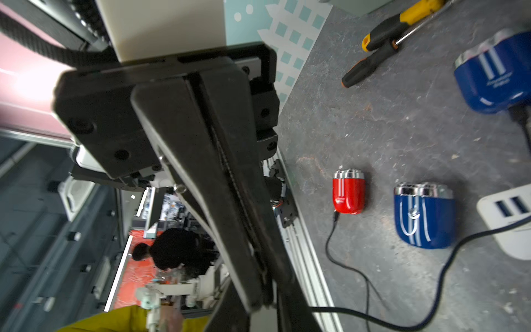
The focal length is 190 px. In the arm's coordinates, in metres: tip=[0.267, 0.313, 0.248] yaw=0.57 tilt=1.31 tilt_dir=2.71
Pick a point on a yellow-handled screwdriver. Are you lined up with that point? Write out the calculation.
Yellow-handled screwdriver: at (393, 26)
Where the gripper would land, going straight down: (474, 269)
Offset right in the picture: about 0.042 m (as if seen from straight overhead; perspective puts the point's pixel left of the landing spot)
Offset up in the picture: about 0.309 m
Picture right, in the arm's axes = (cos(yaw), sin(yaw)) = (cos(0.57), sin(0.57)) = (0.842, 0.540)
Picture up, in the arm's axes = (-sin(yaw), cos(yaw)) = (-0.540, 0.842)
Move = offset right * picture right + offset up * picture up = 0.042 * (0.842, 0.540) + 0.309 * (-0.540, 0.842) = (-0.131, 0.283) m
New position = tip + move = (0.267, 0.313) + (-0.131, 0.283) = (0.136, 0.596) m
Distance to move = sqrt((-0.131)^2 + 0.283^2) = 0.312 m
Lined up (within 0.02 m)? 0.312 >= 0.02, so no
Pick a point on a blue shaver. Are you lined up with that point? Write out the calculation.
Blue shaver: at (424, 203)
Where the gripper would land, going straight down: (474, 269)
Offset right in the picture: about -0.006 m
Offset up in the picture: about 0.061 m
Picture right, in the arm's axes = (cos(yaw), sin(yaw)) = (cos(0.57), sin(0.57)) = (0.842, 0.540)
Picture up, in the arm's axes = (-sin(yaw), cos(yaw)) = (-0.540, 0.842)
Move = offset right * picture right + offset up * picture up = -0.006 * (0.842, 0.540) + 0.061 * (-0.540, 0.842) = (-0.038, 0.048) m
New position = tip + move = (0.267, 0.313) + (-0.038, 0.048) = (0.229, 0.361) m
Distance to move = sqrt((-0.038)^2 + 0.048^2) = 0.061 m
Lined up (within 0.02 m)? 0.061 >= 0.02, so no
